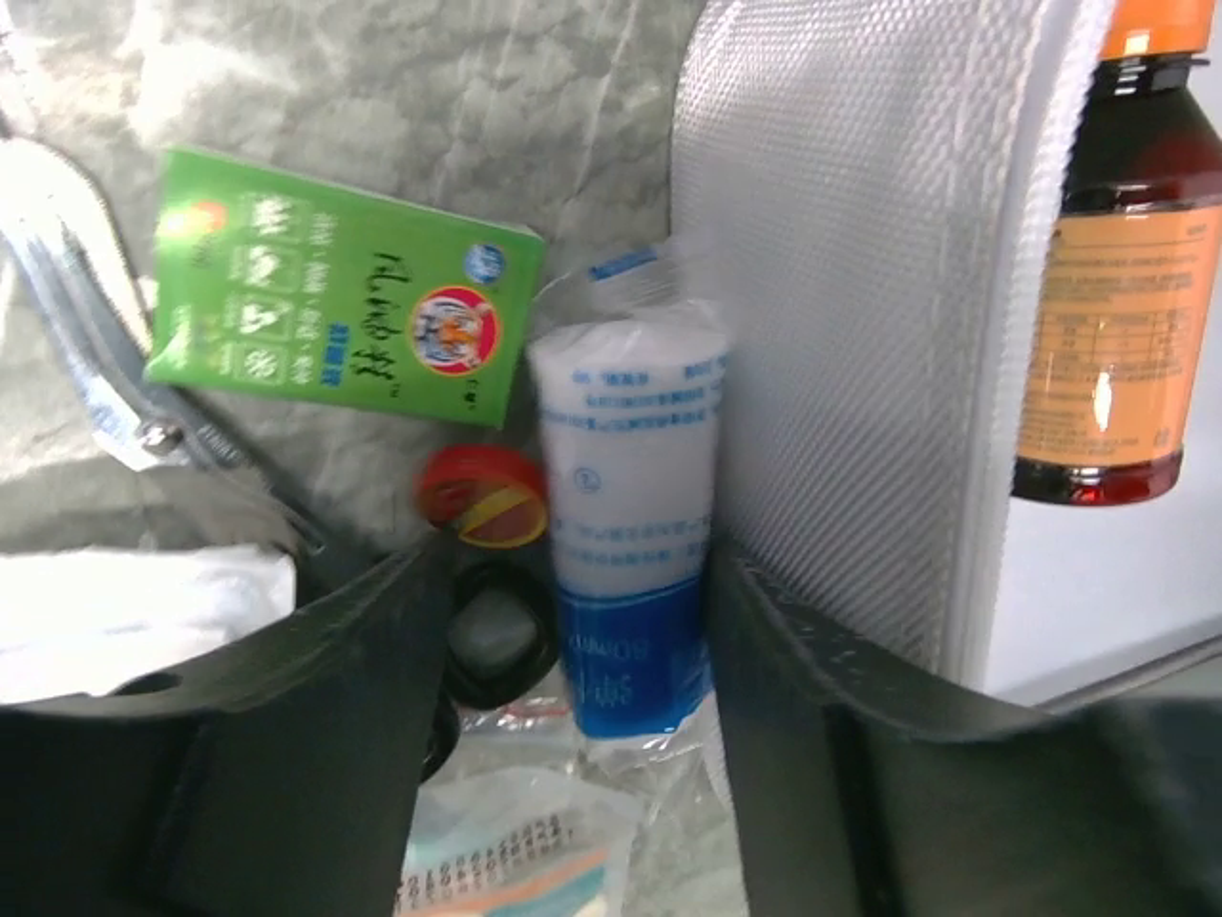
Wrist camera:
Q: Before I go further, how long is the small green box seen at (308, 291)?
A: ~5.6 cm.
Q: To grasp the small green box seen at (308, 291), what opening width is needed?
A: ~3.4 cm.
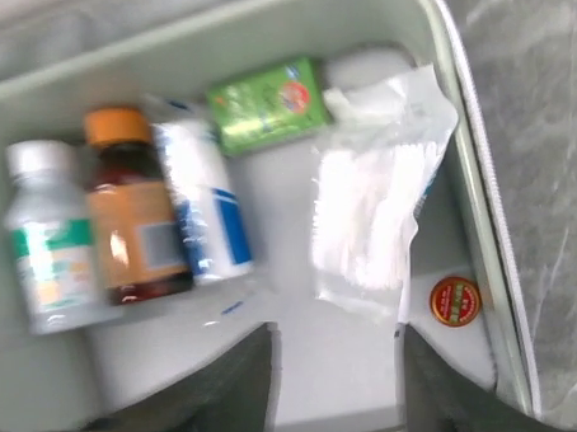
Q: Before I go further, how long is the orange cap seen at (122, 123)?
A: ~3.1 cm.
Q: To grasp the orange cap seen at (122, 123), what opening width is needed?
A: ~1.8 cm.
